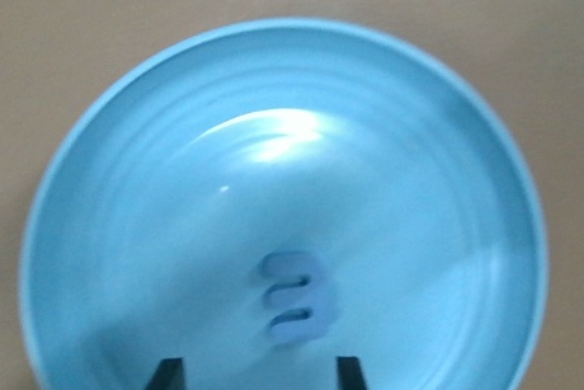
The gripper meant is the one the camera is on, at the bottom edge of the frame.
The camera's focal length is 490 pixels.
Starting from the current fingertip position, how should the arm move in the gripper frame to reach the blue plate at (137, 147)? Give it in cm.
4.6 cm to the left / 7.6 cm up / 2.9 cm forward
